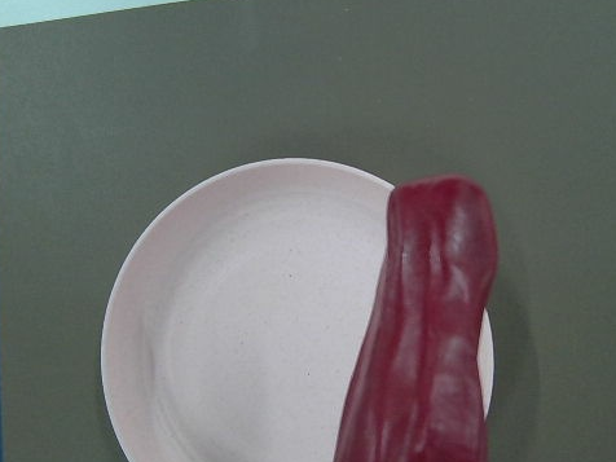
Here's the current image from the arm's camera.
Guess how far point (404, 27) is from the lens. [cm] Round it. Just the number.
34
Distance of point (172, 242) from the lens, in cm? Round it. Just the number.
33
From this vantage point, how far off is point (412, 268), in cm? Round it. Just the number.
16
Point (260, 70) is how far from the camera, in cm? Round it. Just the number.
35
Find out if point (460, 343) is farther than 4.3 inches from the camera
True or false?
True
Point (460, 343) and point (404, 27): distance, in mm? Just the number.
235
